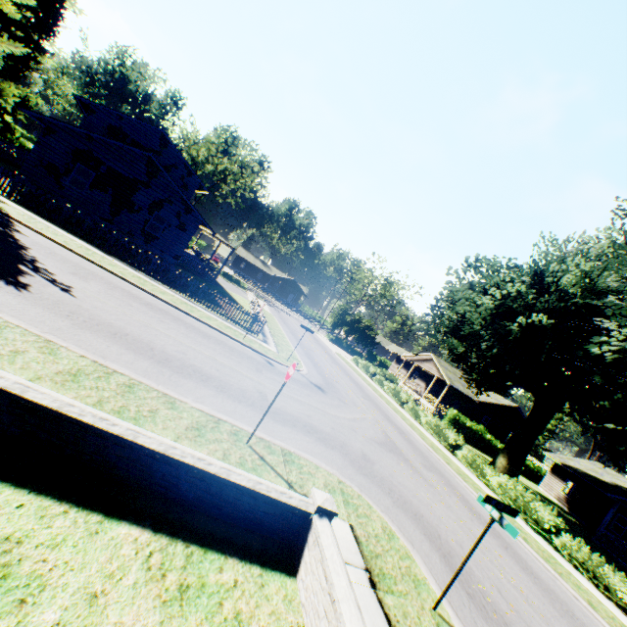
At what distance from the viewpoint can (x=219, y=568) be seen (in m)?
4.41

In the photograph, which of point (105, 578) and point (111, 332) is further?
point (111, 332)

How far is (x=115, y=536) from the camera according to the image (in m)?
3.99

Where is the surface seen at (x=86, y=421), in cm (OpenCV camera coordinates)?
(-317, 151, 438)

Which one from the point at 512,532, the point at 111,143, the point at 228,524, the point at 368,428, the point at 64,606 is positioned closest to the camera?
the point at 64,606

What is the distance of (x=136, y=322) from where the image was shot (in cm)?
1097

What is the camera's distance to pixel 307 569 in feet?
16.1

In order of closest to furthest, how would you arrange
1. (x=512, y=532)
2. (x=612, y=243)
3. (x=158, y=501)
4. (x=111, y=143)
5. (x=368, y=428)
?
(x=158, y=501), (x=512, y=532), (x=368, y=428), (x=111, y=143), (x=612, y=243)

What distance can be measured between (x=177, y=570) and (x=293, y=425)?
22.0 feet

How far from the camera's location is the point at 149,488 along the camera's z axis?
4.76 m

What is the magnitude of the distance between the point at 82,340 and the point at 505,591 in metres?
13.0

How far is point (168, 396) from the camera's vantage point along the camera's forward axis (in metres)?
7.56

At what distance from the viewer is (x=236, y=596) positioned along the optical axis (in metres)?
4.19

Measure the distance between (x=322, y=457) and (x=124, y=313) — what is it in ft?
27.7

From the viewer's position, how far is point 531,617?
8086mm

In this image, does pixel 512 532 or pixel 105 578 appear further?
pixel 512 532

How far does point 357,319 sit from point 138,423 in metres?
51.2

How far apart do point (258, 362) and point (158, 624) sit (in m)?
12.0

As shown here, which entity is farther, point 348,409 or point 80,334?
point 348,409

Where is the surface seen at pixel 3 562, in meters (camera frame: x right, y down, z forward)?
(-3.11, 2.50, 3.14)

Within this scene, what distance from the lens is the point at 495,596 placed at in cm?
804

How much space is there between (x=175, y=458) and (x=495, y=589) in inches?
368

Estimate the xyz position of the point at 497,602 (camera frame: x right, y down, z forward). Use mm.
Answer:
(4568, 7200, 7797)
